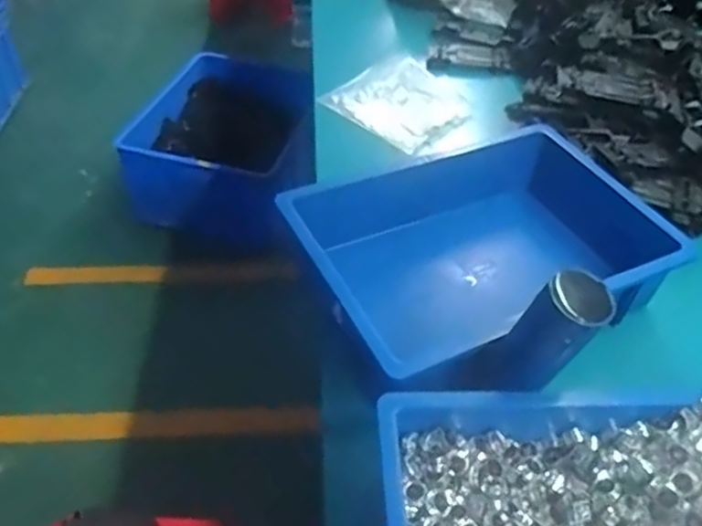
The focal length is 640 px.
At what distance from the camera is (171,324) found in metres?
1.911

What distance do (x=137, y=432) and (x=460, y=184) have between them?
1.041 m

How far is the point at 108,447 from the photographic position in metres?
1.534

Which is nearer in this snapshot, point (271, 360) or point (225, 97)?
point (271, 360)

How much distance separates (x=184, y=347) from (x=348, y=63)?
0.970 m

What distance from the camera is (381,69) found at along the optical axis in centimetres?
131.1

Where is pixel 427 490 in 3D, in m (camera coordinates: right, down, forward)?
(0.072, 0.215, 0.602)

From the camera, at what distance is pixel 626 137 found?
41.59 inches

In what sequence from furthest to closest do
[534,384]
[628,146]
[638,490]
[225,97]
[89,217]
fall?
[225,97]
[89,217]
[628,146]
[534,384]
[638,490]

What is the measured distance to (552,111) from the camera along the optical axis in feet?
3.640

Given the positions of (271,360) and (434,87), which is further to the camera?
(271,360)

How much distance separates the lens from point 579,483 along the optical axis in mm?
629

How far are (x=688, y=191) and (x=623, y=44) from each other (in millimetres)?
379

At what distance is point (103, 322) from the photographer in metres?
1.843

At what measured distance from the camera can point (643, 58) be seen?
1.183 metres

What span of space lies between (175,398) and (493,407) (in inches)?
57.75

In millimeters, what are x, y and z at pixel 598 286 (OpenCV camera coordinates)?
(230, 22, 592)

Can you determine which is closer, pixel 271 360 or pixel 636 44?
pixel 636 44

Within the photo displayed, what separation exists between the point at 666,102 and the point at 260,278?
126.1 cm

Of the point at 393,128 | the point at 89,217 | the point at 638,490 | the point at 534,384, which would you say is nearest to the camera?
the point at 638,490

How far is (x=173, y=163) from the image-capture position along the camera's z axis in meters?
1.944

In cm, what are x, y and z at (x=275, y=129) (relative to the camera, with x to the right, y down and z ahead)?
(-27.5, -48.9, 233.0)

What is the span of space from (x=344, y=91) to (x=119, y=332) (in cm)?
104.7
